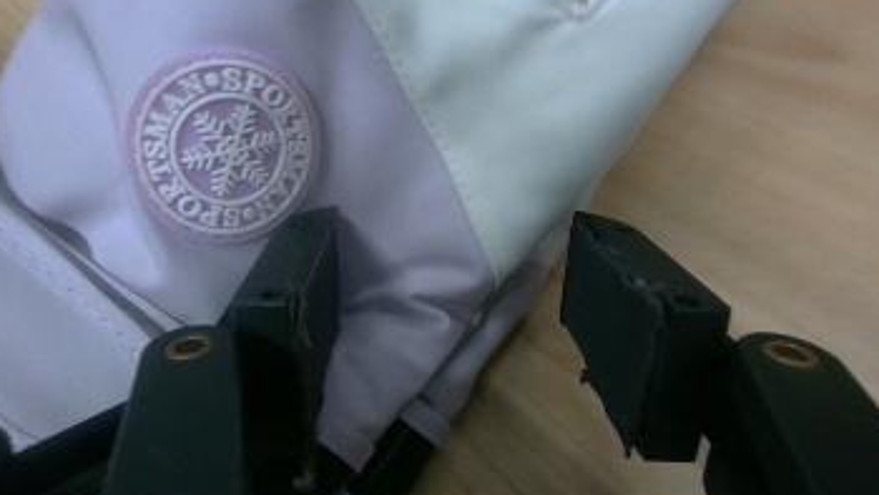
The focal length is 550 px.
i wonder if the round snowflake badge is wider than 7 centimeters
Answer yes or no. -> No
